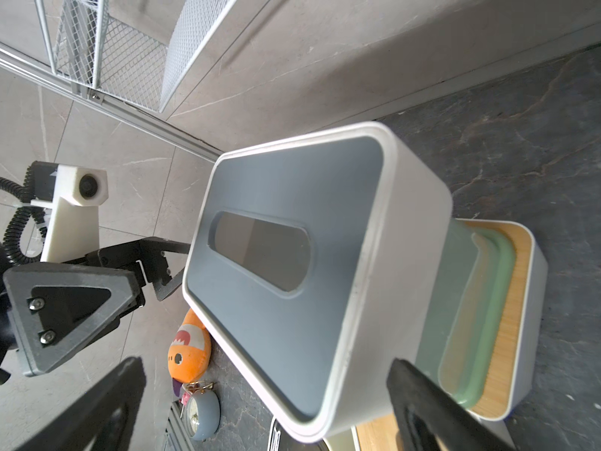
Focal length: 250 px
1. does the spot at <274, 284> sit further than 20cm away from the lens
nope
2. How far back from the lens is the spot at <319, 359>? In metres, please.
0.101
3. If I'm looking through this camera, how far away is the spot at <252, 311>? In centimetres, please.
13.7
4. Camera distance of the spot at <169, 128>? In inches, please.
26.6
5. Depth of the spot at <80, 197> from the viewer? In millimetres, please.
185
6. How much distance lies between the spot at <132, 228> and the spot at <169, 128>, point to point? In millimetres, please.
281
